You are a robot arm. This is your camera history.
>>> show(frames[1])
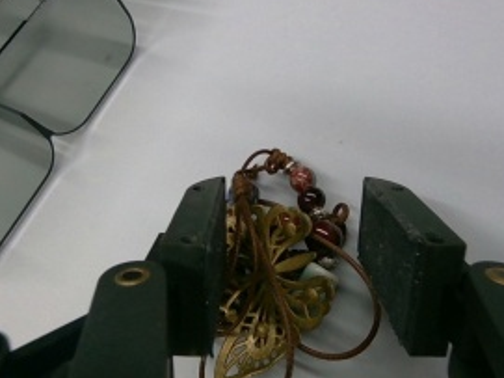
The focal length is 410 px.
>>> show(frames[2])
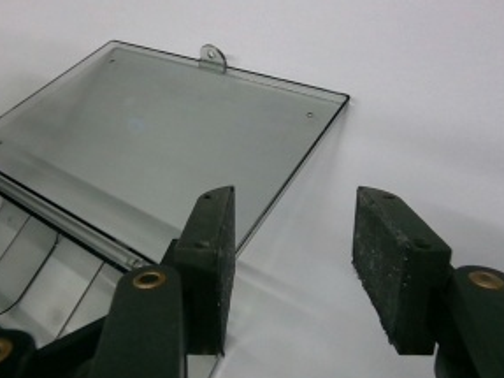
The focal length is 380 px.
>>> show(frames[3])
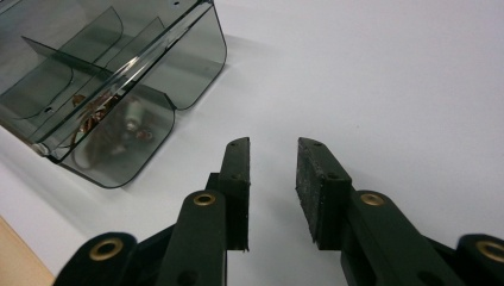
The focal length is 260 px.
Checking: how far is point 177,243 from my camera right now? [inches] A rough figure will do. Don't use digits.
two inches
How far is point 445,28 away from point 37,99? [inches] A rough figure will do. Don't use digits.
twelve inches
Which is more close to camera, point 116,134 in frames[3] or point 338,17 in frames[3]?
point 116,134 in frames[3]
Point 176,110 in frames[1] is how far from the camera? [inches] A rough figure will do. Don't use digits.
six inches
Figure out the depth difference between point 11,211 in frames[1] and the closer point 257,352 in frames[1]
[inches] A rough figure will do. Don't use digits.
two inches
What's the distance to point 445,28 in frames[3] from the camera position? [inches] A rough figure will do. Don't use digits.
seven inches
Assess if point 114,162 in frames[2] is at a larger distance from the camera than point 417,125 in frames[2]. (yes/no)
yes
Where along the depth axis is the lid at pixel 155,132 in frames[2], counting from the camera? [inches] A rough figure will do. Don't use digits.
nine inches
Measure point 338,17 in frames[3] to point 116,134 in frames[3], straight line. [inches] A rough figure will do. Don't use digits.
seven inches
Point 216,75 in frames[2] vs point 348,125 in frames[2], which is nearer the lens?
point 348,125 in frames[2]
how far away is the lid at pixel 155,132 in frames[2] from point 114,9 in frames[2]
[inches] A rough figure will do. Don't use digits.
five inches
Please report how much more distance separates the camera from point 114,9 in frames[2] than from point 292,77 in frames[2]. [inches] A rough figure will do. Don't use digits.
three inches
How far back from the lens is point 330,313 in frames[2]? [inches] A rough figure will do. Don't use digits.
six inches
